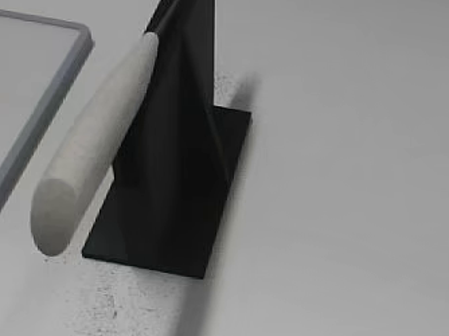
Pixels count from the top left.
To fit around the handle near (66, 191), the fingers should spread 2.0 cm.
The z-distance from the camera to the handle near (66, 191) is 25.8 cm.
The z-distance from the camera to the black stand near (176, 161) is 40.8 cm.
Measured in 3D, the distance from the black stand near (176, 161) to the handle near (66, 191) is 15.5 cm.
